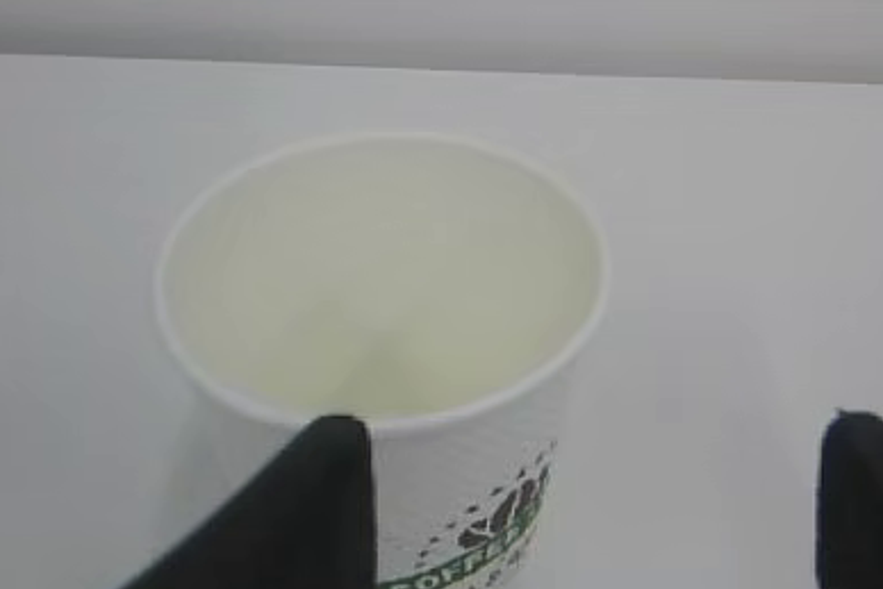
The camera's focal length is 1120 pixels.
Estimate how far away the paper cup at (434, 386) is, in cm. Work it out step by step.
Actual size ≈ 10.0 cm
Edges: (295, 147), (527, 546)
Size in the image = √((527 - 295)² + (546 - 147)²) = 462 px
Depth = focal length · actual size / size in the image = 1120 · 10.0 / 462 = 24.2 cm
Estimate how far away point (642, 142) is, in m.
0.460
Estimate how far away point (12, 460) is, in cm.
31.1
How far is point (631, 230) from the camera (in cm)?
41.2
